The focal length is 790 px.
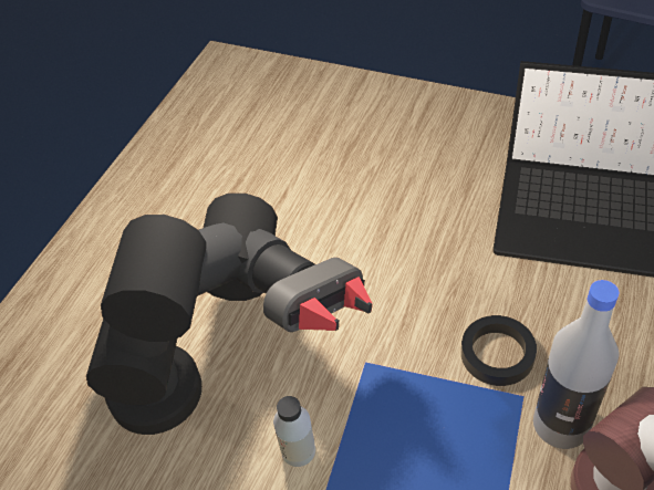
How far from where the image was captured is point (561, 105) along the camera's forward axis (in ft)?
4.27

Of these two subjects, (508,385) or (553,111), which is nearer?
(508,385)

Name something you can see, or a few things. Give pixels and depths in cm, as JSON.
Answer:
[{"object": "laptop", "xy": [608, 169], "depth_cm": 135.6}, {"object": "bottle", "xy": [293, 431], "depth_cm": 99.7}]

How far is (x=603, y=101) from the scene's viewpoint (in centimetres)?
127.7

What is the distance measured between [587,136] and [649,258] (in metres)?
0.23

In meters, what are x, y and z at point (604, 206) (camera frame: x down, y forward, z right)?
(-0.064, 1.312, 0.461)

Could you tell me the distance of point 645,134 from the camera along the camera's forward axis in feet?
4.25

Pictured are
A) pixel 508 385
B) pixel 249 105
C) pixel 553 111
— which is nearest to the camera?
pixel 508 385

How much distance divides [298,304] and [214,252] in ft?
0.41

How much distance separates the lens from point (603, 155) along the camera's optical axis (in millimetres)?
1340

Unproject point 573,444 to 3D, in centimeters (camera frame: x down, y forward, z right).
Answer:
(26.4, 104.5, 32.7)

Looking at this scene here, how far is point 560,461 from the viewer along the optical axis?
3.424 ft

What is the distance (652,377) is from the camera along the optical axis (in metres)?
1.11

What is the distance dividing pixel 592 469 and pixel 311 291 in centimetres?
42.3

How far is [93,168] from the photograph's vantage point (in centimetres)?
268.2

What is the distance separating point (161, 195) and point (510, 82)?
175.3 cm

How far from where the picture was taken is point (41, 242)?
2476 millimetres
